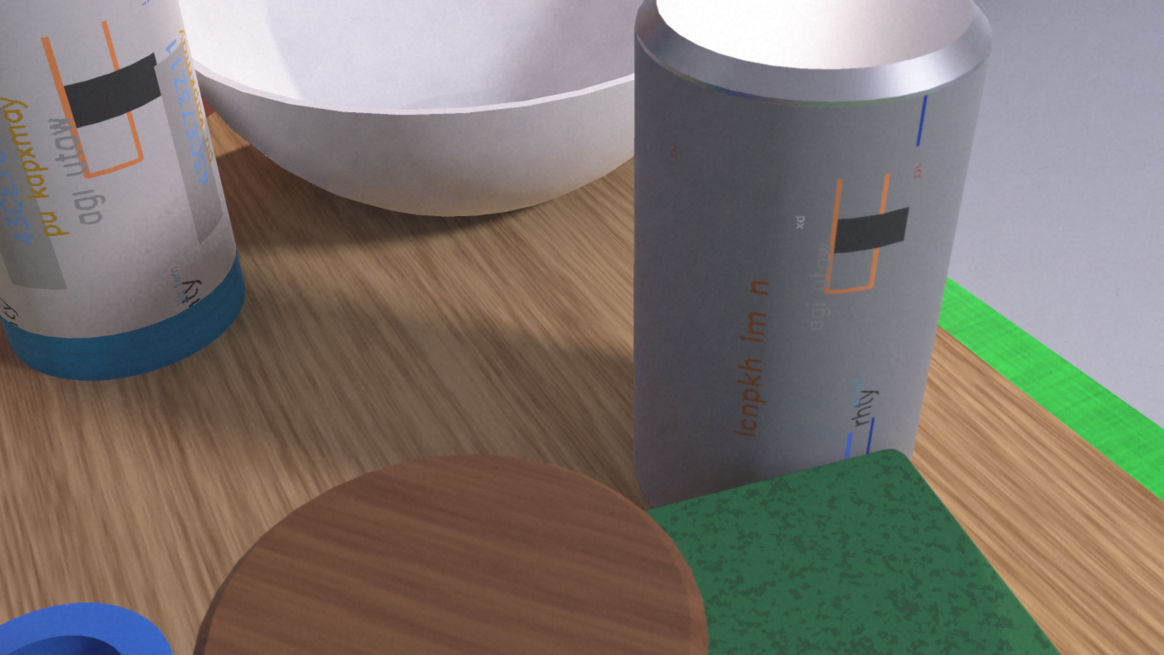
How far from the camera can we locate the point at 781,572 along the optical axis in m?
0.23

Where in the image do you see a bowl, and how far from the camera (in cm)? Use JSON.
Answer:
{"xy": [425, 75], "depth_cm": 46.6}

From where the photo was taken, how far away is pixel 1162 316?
1.45 meters

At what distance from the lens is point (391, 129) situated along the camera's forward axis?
326 millimetres

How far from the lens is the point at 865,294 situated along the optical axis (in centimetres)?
22.9

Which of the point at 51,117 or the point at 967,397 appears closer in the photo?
the point at 51,117

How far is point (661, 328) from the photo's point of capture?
9.93 inches

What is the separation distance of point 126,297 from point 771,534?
185mm

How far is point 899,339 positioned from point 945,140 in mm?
43

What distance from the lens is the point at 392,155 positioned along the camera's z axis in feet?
1.10

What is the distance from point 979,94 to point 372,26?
11.66 inches

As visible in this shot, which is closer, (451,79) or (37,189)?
(37,189)

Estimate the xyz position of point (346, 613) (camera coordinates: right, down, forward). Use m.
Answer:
(-0.027, 0.033, 0.141)

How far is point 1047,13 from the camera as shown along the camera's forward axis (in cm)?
214.9

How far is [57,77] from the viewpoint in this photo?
0.28 m

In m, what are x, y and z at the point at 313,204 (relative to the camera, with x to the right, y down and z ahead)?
(-0.090, -0.041, 0.407)

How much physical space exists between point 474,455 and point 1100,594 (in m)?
0.17

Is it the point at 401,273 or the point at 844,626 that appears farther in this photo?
the point at 401,273
